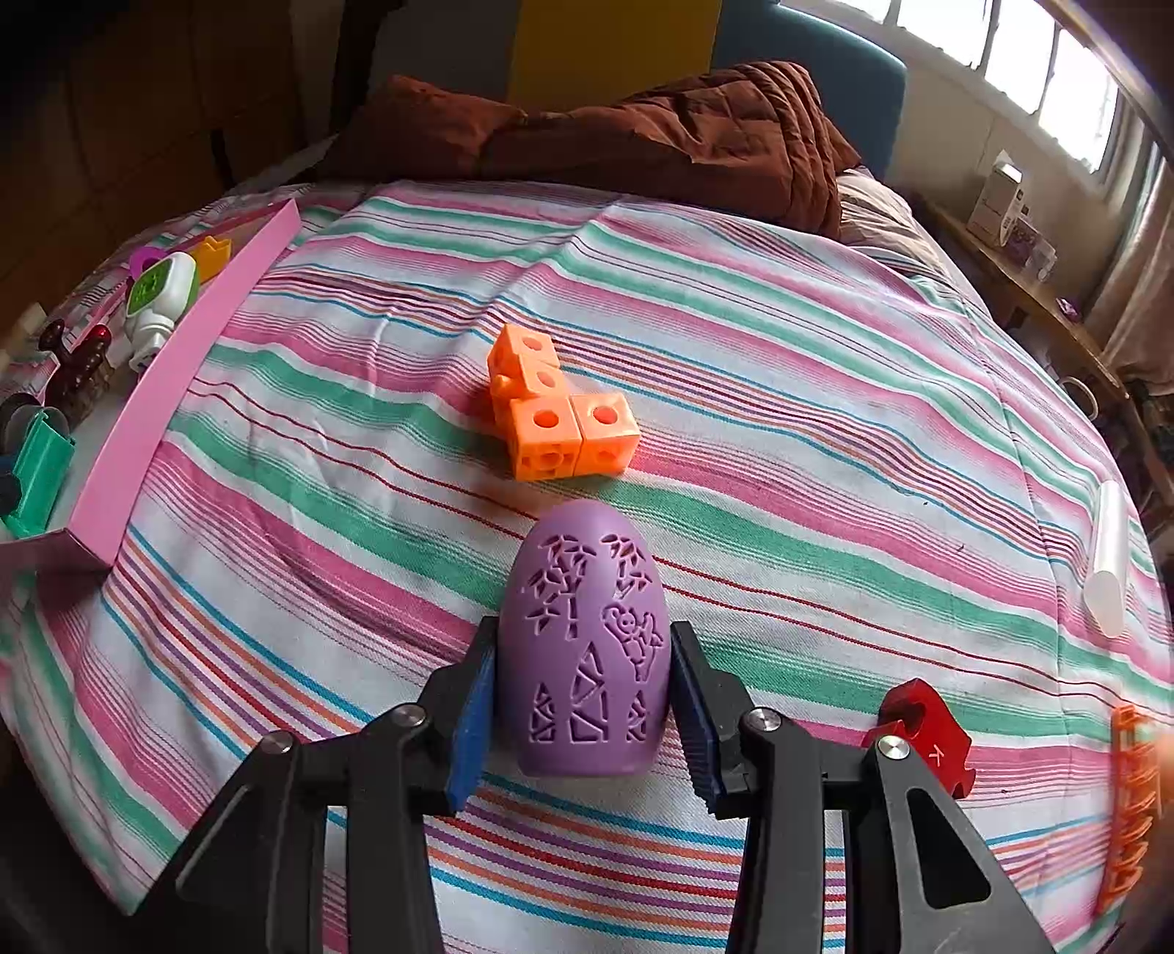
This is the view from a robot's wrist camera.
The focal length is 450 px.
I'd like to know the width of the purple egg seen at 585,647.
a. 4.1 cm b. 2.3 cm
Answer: a. 4.1 cm
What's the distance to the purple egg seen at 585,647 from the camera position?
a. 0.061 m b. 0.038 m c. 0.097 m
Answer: c. 0.097 m
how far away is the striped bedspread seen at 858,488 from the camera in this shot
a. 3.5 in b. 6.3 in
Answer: b. 6.3 in
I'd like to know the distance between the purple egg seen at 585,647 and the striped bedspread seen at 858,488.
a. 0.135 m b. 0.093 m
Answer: a. 0.135 m
